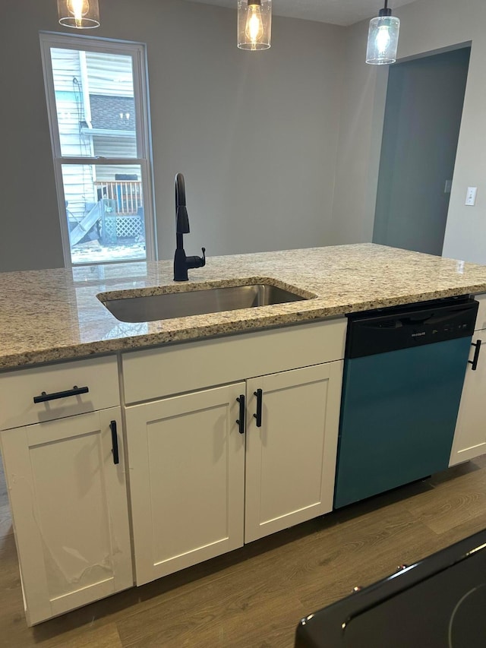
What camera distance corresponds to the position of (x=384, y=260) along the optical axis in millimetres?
2326

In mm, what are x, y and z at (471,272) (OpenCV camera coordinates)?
(996, -225, 2086)

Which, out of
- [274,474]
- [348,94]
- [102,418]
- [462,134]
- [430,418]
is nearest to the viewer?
[102,418]

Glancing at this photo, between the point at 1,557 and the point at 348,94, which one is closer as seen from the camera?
the point at 1,557

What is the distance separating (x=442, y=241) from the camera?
4504mm

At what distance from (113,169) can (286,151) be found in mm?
1541

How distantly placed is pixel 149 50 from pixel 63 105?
2.50 ft

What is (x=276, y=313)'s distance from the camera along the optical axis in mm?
1476

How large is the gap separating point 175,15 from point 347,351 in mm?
3171

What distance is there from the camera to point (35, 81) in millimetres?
3281

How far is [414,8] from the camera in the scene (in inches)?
137

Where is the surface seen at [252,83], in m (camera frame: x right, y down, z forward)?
(0.08, -2.00, 3.99)

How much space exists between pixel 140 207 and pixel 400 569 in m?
3.76

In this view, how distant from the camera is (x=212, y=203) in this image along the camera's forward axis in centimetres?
412

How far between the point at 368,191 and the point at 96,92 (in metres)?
2.38

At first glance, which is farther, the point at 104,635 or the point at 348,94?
the point at 348,94

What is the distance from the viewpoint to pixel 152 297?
1817 mm

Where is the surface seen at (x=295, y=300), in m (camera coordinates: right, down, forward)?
(0.20, -0.09, 1.83)

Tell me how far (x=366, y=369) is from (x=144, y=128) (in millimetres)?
2945

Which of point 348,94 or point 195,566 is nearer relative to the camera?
point 195,566

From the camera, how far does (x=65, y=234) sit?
3.79m

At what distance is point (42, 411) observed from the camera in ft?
4.05

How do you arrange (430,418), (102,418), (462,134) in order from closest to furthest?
(102,418) → (430,418) → (462,134)
